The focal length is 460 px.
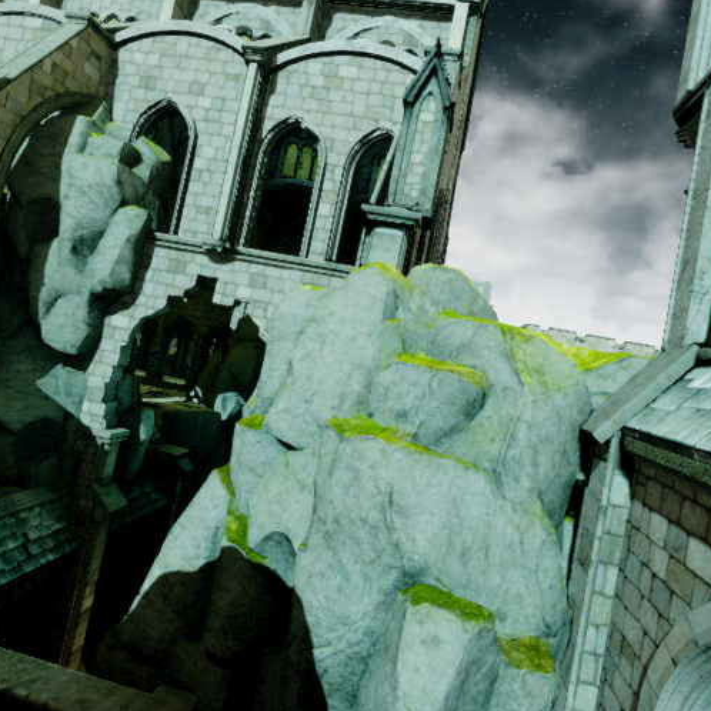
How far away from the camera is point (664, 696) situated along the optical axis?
4.46m

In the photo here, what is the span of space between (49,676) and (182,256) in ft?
35.9

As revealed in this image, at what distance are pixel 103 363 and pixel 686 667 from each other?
52.3 ft

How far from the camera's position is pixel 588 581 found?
6.08m

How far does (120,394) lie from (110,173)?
717 centimetres

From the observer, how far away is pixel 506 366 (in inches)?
262

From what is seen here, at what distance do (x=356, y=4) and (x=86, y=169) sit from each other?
40.5 feet

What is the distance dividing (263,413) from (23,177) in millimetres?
11433

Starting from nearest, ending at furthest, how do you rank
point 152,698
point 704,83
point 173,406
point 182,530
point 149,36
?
point 704,83
point 152,698
point 182,530
point 149,36
point 173,406

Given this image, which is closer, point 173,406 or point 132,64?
point 132,64

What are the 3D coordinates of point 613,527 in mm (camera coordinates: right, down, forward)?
(3495, 2318, 6061)

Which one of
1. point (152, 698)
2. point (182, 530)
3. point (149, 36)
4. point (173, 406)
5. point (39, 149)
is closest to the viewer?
point (152, 698)

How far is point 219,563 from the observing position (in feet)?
26.7

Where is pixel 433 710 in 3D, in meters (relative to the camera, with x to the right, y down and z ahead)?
(0.84, 3.76, 4.96)

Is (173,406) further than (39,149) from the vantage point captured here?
Yes

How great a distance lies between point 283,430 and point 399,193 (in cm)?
519

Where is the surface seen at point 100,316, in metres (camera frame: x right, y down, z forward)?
(-8.12, -1.29, 15.15)

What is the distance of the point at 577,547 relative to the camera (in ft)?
22.1

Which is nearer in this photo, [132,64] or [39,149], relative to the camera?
[39,149]

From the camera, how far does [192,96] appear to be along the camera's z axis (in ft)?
50.2

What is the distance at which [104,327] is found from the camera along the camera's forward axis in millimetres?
15294

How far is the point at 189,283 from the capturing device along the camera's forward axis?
48.7 feet

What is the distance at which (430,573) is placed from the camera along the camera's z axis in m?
5.84
